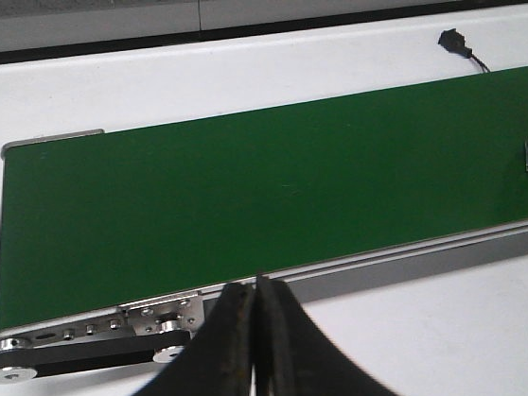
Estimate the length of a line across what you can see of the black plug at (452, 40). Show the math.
Physical span ≈ 4.3 cm
Endpoints: (443, 31), (469, 57)
Span in the image = √((469 - 443)² + (57 - 31)²) = 37 px
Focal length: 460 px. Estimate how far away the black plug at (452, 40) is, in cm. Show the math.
Distance from the camera = focal length · physical span / span in the image = 460 · 4.3 / 37 = 53.5 cm
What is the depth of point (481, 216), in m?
0.341
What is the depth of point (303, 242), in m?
0.326
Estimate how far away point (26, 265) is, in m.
0.310
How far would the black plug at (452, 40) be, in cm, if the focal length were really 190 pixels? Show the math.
Distance from the camera = focal length · physical span / span in the image = 190 · 4.3 / 37 = 22.1 cm
